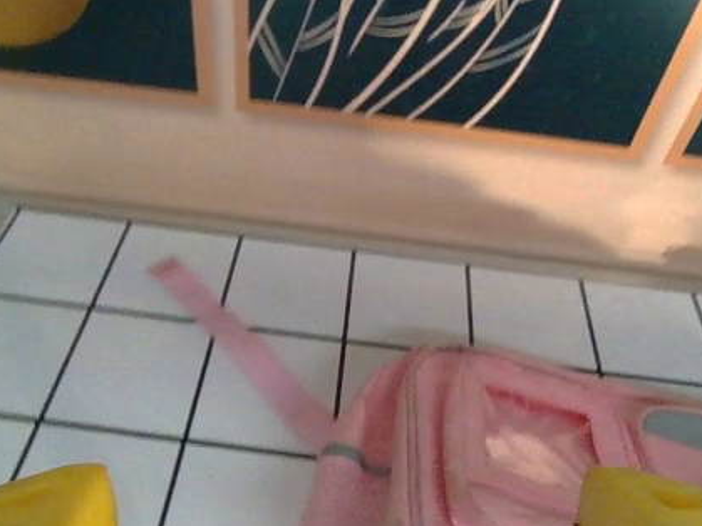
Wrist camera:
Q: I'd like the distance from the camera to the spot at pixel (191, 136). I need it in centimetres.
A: About 55.7 cm.
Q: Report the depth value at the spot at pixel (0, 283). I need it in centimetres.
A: About 51.9 cm.
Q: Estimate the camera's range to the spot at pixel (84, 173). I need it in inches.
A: About 23.3 in.
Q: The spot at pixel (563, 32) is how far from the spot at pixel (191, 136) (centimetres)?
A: About 30.4 cm.
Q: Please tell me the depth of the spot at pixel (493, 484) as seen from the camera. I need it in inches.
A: About 14.7 in.
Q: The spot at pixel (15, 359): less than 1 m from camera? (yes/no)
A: Yes.
